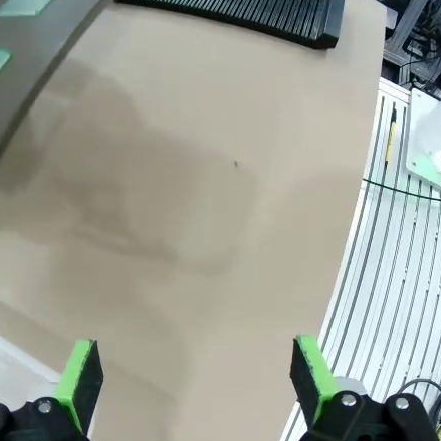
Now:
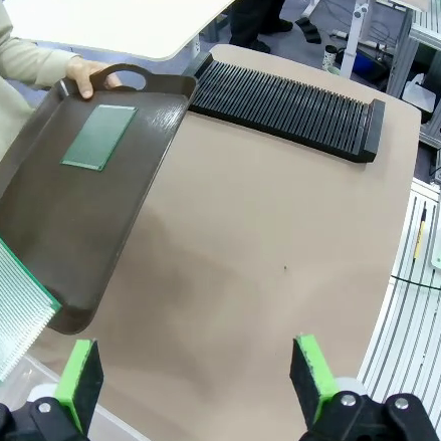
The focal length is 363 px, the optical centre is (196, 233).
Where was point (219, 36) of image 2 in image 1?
out of view
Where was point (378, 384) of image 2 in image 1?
[356, 302]
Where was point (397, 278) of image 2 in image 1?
[368, 182]
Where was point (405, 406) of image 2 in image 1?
on the gripper
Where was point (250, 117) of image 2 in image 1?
[189, 3]
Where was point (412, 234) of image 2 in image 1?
[382, 136]
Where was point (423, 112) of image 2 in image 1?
[384, 28]
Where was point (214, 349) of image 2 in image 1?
[153, 264]
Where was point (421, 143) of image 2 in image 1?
[382, 61]
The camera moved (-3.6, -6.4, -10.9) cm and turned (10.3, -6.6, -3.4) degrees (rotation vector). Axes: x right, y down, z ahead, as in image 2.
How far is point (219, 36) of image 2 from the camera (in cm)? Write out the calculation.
Match in image 1: out of view, so can't triangulate
Depth by eye ~ 244.5 cm
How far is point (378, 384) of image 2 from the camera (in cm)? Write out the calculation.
Match in image 1: (356, 302)
Lens distortion: too large to triangulate
Depth by eye ~ 62.4 cm
